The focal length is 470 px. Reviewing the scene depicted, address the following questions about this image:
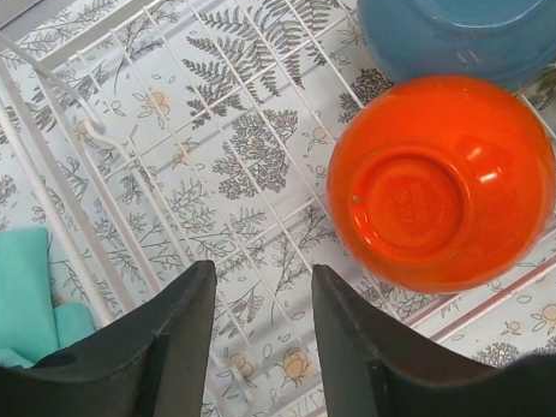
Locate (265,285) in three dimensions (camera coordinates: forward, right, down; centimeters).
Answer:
(31.2, -0.8, 5.1)

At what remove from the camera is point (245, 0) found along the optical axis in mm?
348

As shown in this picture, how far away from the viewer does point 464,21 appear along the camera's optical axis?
0.719 feet

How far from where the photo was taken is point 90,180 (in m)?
0.336

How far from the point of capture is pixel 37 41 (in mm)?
360

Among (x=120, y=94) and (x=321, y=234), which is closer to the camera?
(x=321, y=234)

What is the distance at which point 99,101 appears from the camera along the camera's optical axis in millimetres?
347

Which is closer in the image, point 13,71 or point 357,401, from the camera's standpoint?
point 357,401

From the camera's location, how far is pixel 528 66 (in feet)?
0.759

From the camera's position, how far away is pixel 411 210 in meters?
0.199

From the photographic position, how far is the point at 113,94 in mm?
347

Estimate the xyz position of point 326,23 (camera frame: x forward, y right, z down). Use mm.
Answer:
(339, 34, -132)

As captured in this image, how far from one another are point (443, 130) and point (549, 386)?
0.583 ft

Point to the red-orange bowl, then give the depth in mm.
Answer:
(438,183), 193 mm

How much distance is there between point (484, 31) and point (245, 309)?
21.1 cm

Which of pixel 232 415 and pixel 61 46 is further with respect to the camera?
pixel 61 46

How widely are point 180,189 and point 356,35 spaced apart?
0.164m

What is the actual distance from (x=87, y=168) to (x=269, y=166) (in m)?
0.133
